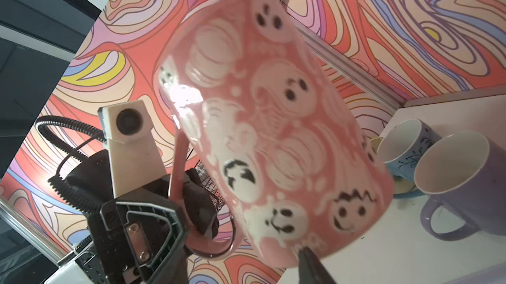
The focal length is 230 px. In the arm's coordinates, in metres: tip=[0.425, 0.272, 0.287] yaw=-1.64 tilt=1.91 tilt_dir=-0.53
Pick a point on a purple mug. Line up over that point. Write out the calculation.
Purple mug: pixel (476, 187)
Spot straight below the gripper: below the picture
Offset right in the picture: about 0.162 m
Offset up in the picture: about 0.144 m
Picture right, in the arm's axes = (cos(yaw), sin(yaw)) = (cos(-1.64), sin(-1.64)) = (-0.069, -0.998)
Picture up, in the arm's axes = (-sin(yaw), cos(yaw)) = (0.998, -0.069)
Move = offset right * picture right + offset up * picture up = 0.162 * (-0.069, -0.998) + 0.144 * (0.998, -0.069) = (0.133, -0.172) m
Goal = tip + move = (0.425, 0.272) + (0.133, -0.172) = (0.558, 0.100) m
Length of the move = sqrt(0.133^2 + (-0.172)^2) = 0.217 m
Lined up to begin with (within 0.02 m)? 0.217 >= 0.02, so no
